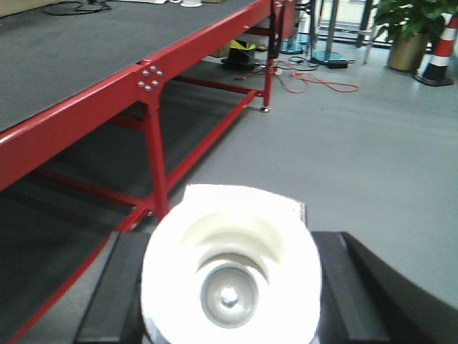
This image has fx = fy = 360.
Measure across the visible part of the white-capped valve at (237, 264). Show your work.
Actual size ≈ 5.0 cm
Endpoints: (143, 264), (320, 264)
Apparent size = 320 - 143 = 177 px
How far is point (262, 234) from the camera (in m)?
0.12
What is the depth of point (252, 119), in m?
2.54
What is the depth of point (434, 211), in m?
1.70
